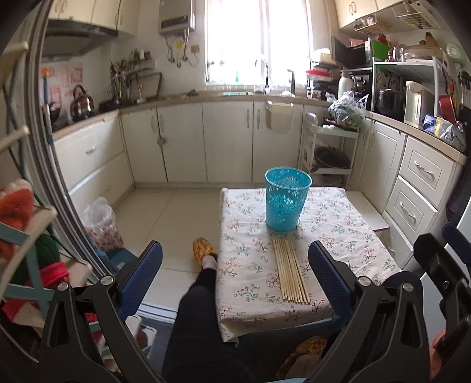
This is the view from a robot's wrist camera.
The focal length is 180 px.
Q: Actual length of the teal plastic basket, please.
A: Roughly 19.5 centimeters.
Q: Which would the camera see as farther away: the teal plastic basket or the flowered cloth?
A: The teal plastic basket.
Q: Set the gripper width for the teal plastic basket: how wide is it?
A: Roughly 10.8 centimeters.
